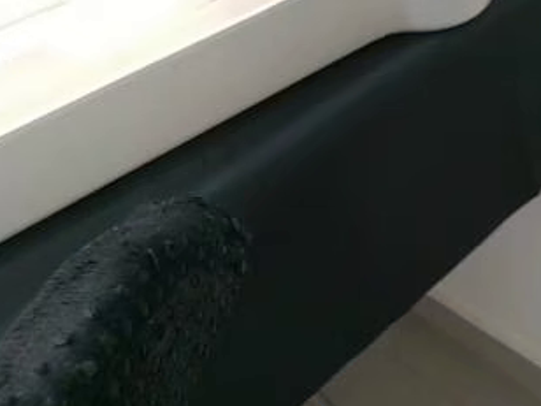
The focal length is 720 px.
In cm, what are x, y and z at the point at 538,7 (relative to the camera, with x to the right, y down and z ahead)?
(12.2, -8.9, 30.6)

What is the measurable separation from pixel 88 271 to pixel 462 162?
0.25 metres

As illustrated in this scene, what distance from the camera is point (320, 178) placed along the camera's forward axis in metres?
0.26

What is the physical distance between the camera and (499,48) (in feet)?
0.97

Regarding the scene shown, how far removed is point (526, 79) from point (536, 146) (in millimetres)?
38

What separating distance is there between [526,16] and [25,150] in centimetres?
21.1

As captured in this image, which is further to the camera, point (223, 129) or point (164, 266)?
point (223, 129)

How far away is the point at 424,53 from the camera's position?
0.28 meters

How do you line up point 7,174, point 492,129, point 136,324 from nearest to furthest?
point 136,324 → point 7,174 → point 492,129

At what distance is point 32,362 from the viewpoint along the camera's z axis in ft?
0.22

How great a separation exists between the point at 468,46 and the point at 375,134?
5.9 cm

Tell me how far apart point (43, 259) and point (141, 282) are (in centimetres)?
17.5

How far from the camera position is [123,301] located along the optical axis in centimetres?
7.5

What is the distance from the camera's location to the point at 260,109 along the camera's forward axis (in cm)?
27.3

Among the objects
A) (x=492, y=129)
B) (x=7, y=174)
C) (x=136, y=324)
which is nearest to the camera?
(x=136, y=324)

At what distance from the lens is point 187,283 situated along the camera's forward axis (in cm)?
8.6

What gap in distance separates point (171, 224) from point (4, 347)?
0.086 feet

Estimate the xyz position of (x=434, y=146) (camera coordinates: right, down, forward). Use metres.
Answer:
(0.069, -0.024, 0.291)

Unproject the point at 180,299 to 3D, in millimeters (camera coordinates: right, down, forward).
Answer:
(-10, 11, 85)

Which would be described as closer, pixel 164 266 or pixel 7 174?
pixel 164 266

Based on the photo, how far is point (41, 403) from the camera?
6.3 centimetres

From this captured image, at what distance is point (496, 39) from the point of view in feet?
0.96
